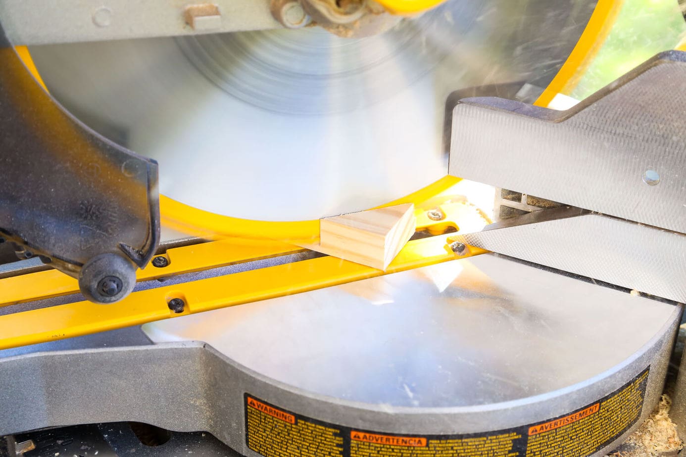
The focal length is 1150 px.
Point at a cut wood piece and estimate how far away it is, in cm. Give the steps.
Pixel: (368, 235)
Edge pixels: (312, 247), (415, 225)
Size in pixels = sqrt((415 - 312)^2 + (247 - 225)^2) = 105 px
Real size: about 7.0 cm
Depth = focal length * real size / size in pixels = 1150 * 7.0 / 105 = 76.7 cm
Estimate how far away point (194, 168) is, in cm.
73.0
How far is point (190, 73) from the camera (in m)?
0.697
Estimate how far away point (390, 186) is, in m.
0.785
